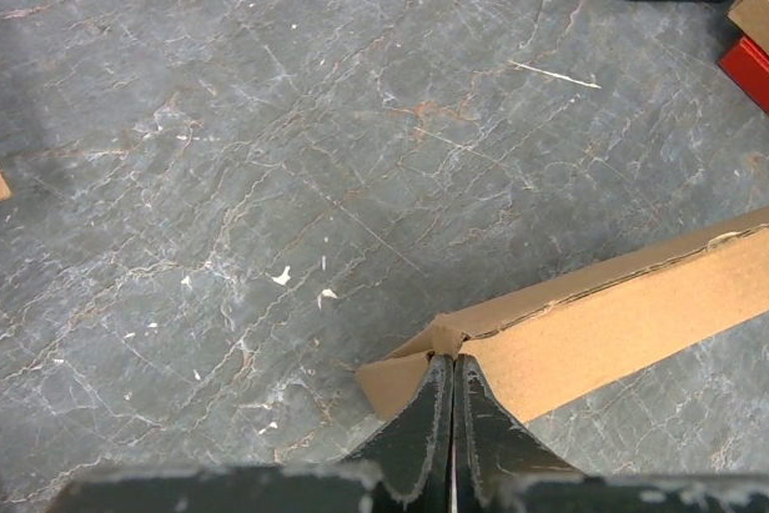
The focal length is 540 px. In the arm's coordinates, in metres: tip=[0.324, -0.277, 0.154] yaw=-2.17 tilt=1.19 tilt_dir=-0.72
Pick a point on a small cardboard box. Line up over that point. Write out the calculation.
Small cardboard box: at (568, 333)
Spot straight below the gripper: (378, 412)
Offset right in the picture: about 0.038 m
Offset up in the picture: about 0.012 m
Picture right, in the arm's axes = (cos(yaw), sin(yaw)) = (cos(-2.17), sin(-2.17)) = (-0.564, -0.826)
Picture up, in the arm's axes = (-sin(yaw), cos(yaw)) = (0.826, -0.564)
Move = offset right * picture right + offset up * picture up = 0.038 * (-0.564, -0.826) + 0.012 * (0.826, -0.564) = (-0.012, -0.038) m
New position = tip + move = (0.324, -0.277) + (-0.012, -0.038) = (0.312, -0.315) m
Length of the move = sqrt((-0.012)^2 + (-0.038)^2) = 0.040 m
Lined up to begin with (within 0.02 m)? 0.040 >= 0.02, so no
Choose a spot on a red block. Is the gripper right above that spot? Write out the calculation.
Red block: at (745, 63)
Spot straight below the gripper: (378, 412)
Offset right in the picture: about 0.264 m
Offset up in the picture: about 0.263 m
Picture right, in the arm's axes = (cos(yaw), sin(yaw)) = (cos(-2.17), sin(-2.17)) = (-0.564, -0.826)
Picture up, in the arm's axes = (-sin(yaw), cos(yaw)) = (0.826, -0.564)
Move = offset right * picture right + offset up * picture up = 0.264 * (-0.564, -0.826) + 0.263 * (0.826, -0.564) = (0.068, -0.366) m
New position = tip + move = (0.324, -0.277) + (0.068, -0.366) = (0.392, -0.643) m
Length of the move = sqrt(0.068^2 + (-0.366)^2) = 0.372 m
Lined up (within 0.02 m)? 0.372 >= 0.02, so no
